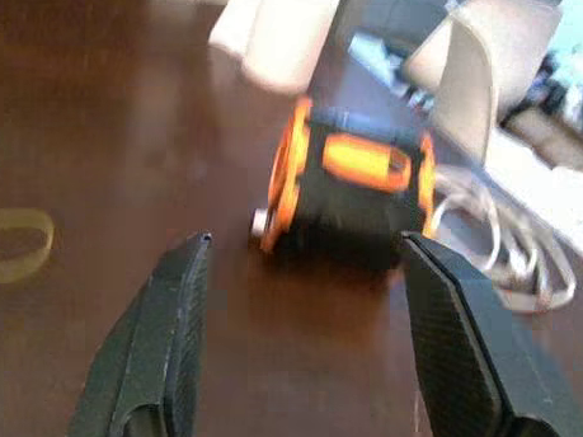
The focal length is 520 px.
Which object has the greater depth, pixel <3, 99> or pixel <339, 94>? pixel <339, 94>
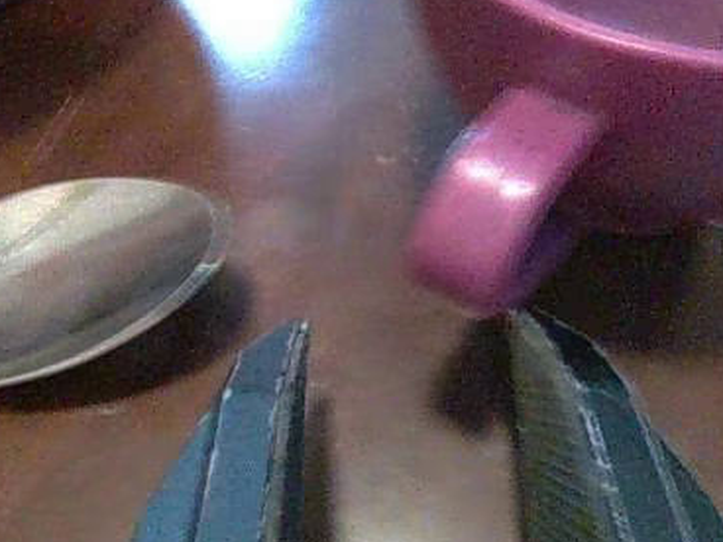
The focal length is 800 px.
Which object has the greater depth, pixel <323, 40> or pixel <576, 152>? pixel <323, 40>
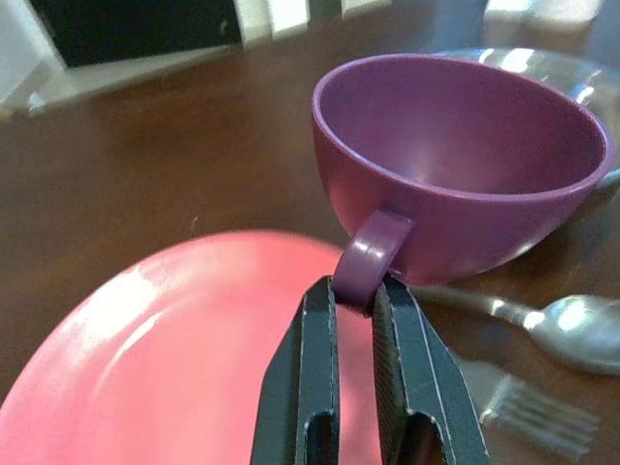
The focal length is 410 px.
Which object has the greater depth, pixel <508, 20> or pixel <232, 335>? pixel <508, 20>
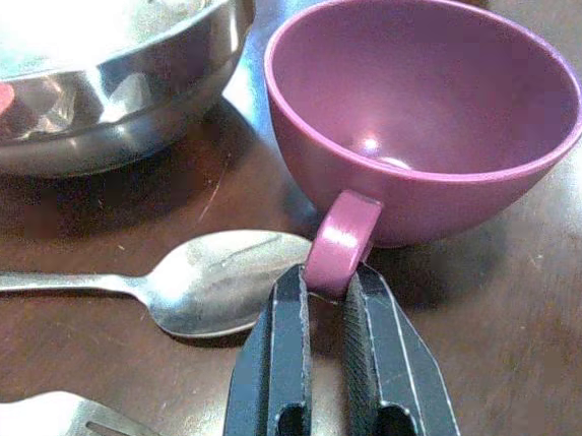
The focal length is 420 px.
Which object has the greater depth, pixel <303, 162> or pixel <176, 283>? pixel <176, 283>
